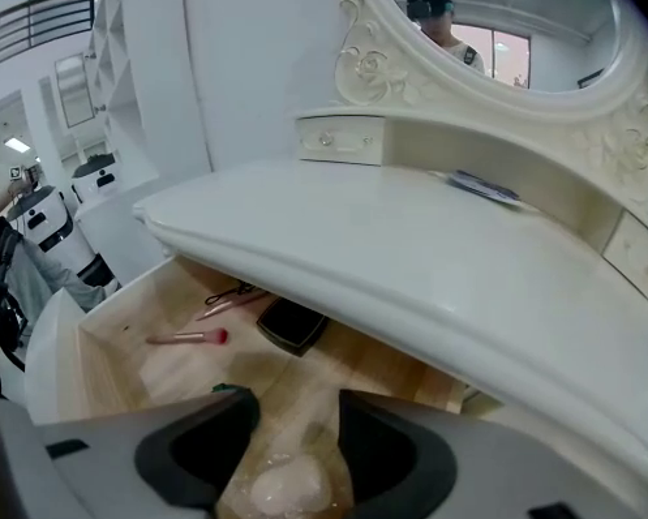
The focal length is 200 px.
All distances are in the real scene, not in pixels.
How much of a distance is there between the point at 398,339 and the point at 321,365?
0.432ft

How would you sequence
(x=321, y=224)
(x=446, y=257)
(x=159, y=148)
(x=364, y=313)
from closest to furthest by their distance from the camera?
1. (x=364, y=313)
2. (x=446, y=257)
3. (x=321, y=224)
4. (x=159, y=148)

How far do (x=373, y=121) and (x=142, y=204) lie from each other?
383 millimetres

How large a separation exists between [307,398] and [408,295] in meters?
0.142

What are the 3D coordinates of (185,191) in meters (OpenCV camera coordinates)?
(-0.205, -0.113, 0.255)

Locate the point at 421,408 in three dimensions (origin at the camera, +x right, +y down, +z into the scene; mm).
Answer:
(41, 55, 61)

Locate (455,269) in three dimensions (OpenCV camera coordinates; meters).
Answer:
(0.068, 0.003, 0.095)

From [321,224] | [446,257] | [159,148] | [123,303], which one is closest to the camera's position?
[446,257]

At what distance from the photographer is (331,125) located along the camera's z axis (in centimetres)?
31.2

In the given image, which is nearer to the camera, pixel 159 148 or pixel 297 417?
pixel 297 417

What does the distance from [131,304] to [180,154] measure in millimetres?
795

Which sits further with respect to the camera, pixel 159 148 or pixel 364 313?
pixel 159 148

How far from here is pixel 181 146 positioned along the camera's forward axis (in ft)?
2.145

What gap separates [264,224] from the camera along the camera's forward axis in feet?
0.427

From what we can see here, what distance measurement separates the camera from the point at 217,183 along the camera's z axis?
0.267m

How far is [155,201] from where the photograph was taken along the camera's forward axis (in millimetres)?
229

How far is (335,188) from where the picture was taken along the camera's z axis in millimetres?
202

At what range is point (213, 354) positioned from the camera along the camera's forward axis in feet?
0.589

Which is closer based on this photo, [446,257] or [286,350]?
[446,257]

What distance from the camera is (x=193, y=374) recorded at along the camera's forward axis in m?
0.156

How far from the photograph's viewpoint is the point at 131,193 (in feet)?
1.748

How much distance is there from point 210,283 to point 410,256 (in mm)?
254

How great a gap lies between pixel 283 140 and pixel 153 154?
52.6 cm
